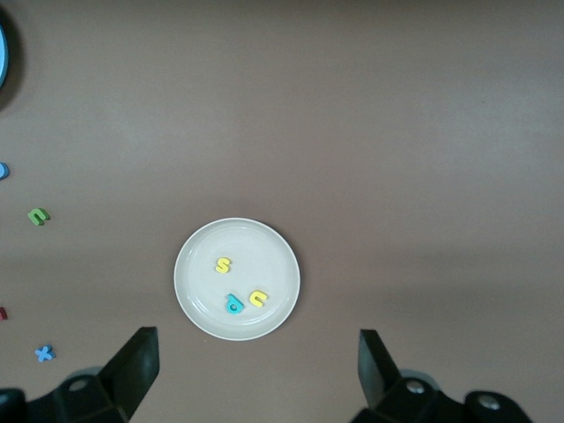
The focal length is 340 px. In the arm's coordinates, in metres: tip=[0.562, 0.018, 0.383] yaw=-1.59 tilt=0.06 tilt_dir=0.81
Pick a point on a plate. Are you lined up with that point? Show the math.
Plate: at (235, 269)
Where the gripper would land: (285, 231)
Gap right in the image ≈ -0.081 m
Gap up in the image ≈ -0.060 m
Image right, in the arm's axes = (cos(yaw), sin(yaw)) = (cos(-1.59), sin(-1.59)) = (-0.019, -1.000)
Image up, in the arm's axes = (-sin(yaw), cos(yaw)) = (1.000, -0.019)
Move = gap right × image right + gap up × image up = -0.081 × (-0.019, -1.000) + (-0.060) × (1.000, -0.019) = (-0.058, 0.082) m
Goal = tip + move = (0.562, 0.018) + (-0.058, 0.082) = (0.504, 0.100) m
Length of the move = √((-0.058)² + 0.082²) = 0.100 m
Lined up (within 0.02 m)? 0.100 ≥ 0.02, so no
